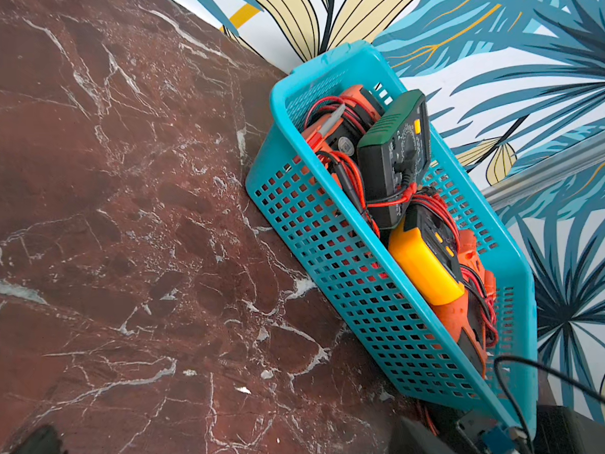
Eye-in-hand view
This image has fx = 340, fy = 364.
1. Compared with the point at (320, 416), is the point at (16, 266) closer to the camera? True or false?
True
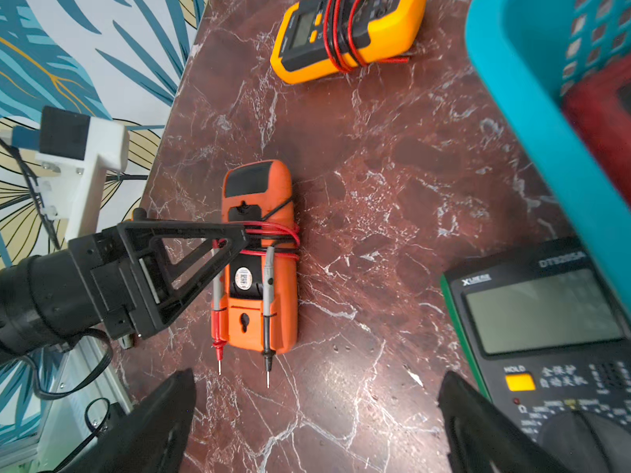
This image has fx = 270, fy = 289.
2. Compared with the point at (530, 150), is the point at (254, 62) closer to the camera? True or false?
False
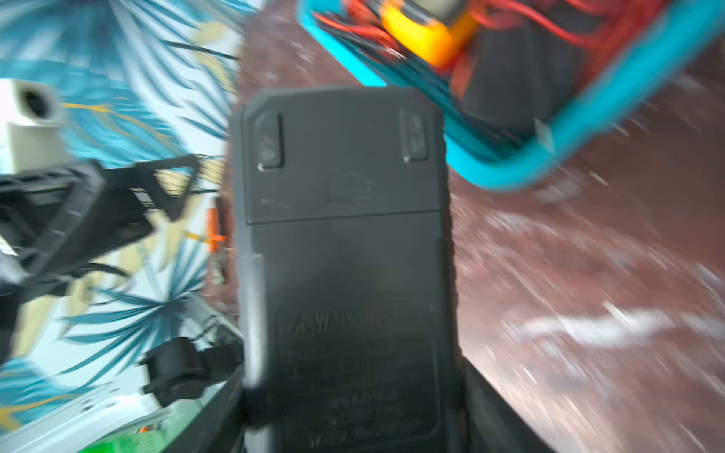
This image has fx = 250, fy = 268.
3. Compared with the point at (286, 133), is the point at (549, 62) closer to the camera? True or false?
False
